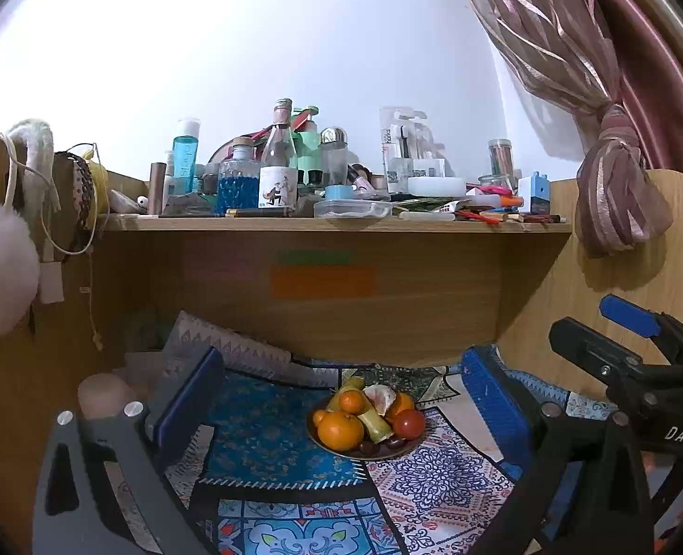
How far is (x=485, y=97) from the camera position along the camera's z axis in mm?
550

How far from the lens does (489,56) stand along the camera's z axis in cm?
53.2

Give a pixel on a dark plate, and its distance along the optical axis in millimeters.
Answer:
(342, 451), 358 millimeters

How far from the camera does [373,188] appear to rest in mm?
442

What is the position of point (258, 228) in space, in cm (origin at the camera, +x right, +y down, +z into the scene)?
(-9.5, -5.5, 31.5)

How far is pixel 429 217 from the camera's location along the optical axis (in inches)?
13.66

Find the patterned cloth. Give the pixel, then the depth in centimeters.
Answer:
[268,436], 39.5 centimeters

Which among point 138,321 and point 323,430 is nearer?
point 323,430

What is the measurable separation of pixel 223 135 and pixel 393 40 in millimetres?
454

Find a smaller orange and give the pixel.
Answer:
[353,402]

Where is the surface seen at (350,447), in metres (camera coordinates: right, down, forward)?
(0.013, 0.240, 0.357)

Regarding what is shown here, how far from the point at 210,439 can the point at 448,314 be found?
53.0 cm

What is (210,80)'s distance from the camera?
18.20 inches

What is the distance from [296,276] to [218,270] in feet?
0.501

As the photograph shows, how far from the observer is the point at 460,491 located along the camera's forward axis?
27.0 cm

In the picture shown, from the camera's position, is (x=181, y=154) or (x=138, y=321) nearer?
(x=181, y=154)

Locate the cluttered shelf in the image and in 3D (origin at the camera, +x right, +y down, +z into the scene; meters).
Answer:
[334, 223], at (-0.009, -0.062, 0.325)

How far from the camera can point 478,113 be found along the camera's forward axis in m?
0.555

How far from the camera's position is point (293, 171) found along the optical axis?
1.131ft

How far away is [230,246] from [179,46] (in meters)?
0.517

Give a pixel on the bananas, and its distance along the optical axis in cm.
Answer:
(374, 425), 39.2 cm

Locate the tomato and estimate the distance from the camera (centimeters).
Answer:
(407, 423), 37.8 centimeters

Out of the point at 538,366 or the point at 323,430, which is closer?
the point at 323,430
